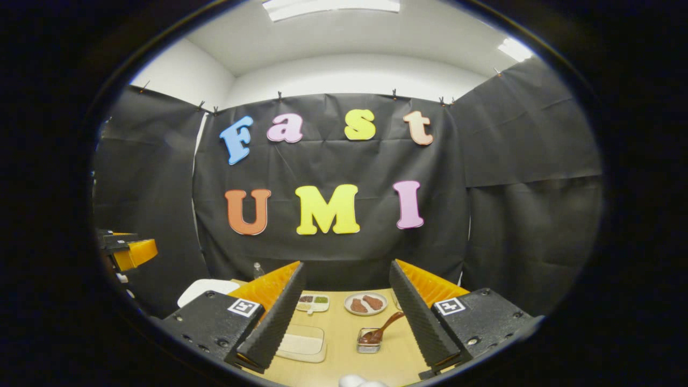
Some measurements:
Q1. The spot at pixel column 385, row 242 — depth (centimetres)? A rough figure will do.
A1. 95cm

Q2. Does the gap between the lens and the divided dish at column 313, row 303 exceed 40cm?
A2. yes

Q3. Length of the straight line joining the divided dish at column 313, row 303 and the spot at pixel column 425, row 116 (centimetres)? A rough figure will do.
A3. 155cm

